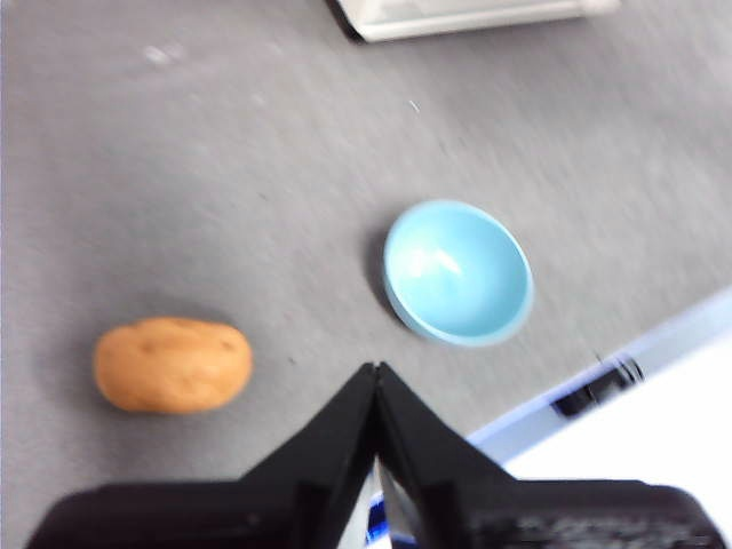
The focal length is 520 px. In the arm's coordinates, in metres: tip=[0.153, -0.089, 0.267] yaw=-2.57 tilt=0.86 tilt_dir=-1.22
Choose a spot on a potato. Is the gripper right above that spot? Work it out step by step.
Potato: pixel (173, 364)
Spot straight below the gripper: (281, 493)
Error right in the picture ≈ -0.074 m
Error up in the picture ≈ 0.066 m
Picture right, in the arm's axes = (cos(yaw), sin(yaw)) = (cos(-2.57), sin(-2.57)) = (-0.841, -0.541)
Picture up, in the arm's axes = (-sin(yaw), cos(yaw)) = (0.541, -0.841)
Move = error right × picture right + error up × picture up = -0.074 × (-0.841, -0.541) + 0.066 × (0.541, -0.841) = (0.098, -0.015) m
New position = tip + move = (0.153, -0.089) + (0.098, -0.015) = (0.251, -0.104) m
Distance to move = √(0.098² + (-0.015)²) = 0.099 m
Lined up (within 0.02 m)? 0.099 ≥ 0.02, so no
